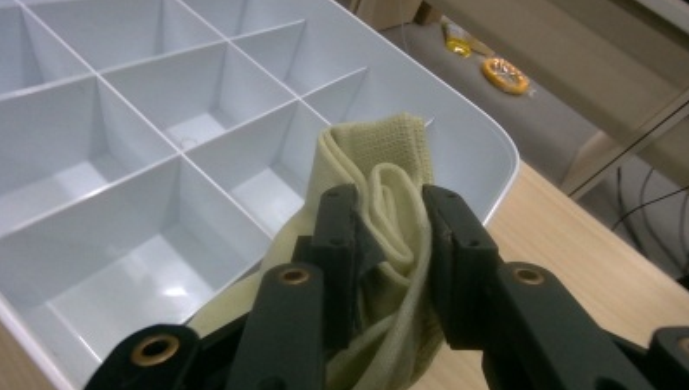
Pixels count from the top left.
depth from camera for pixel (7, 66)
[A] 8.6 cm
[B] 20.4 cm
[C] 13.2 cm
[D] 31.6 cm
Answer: B
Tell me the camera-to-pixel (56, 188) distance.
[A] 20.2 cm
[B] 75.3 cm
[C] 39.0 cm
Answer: A
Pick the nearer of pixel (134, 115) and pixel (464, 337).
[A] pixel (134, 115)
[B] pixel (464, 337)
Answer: B
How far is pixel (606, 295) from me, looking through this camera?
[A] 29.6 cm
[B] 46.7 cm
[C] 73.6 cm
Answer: A
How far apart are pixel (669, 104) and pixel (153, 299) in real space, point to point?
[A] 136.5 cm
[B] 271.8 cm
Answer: A
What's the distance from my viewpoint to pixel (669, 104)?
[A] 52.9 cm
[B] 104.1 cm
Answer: B
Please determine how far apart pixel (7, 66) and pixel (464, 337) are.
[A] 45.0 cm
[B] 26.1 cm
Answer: B
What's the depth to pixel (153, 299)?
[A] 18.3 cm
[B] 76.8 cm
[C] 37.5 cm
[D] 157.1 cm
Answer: A
